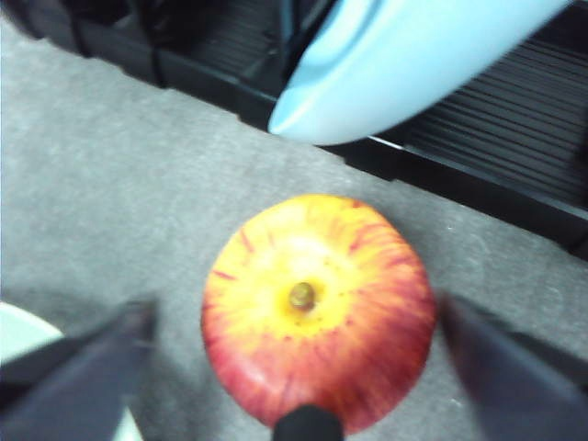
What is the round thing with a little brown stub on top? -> An apple
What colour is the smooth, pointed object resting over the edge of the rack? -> Light blue
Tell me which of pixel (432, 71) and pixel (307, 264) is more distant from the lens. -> pixel (307, 264)
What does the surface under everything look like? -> Grey and speckled
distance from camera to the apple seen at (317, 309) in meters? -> 0.109 m
